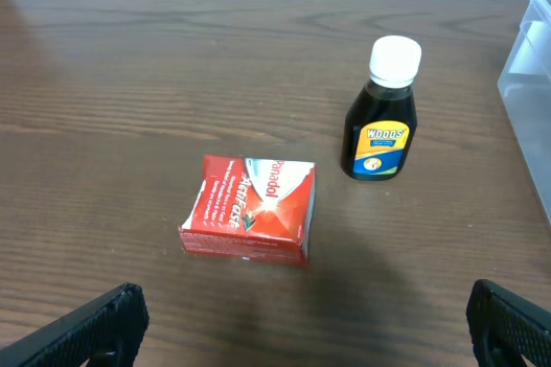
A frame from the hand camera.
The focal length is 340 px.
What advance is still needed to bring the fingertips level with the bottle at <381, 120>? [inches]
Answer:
For the fingertips to be even with the bottle at <381, 120>, the arm must advance 6.2 in.
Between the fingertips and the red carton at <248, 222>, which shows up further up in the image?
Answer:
The red carton at <248, 222> is further up in the image.
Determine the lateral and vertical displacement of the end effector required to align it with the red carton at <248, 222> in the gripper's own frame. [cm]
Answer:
To line the gripper up with the red carton at <248, 222> in its own frame, it should move 3.2 cm to the left and 4.9 cm down.
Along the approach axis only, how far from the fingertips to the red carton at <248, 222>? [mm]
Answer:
In the gripper's forward direction, the gap from the tips to the red carton at <248, 222> measures 113 mm.
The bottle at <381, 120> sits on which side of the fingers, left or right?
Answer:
With the gripper as reference, the bottle at <381, 120> sits to the right.
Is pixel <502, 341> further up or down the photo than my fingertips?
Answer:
Pixel <502, 341> is further down in the photo.
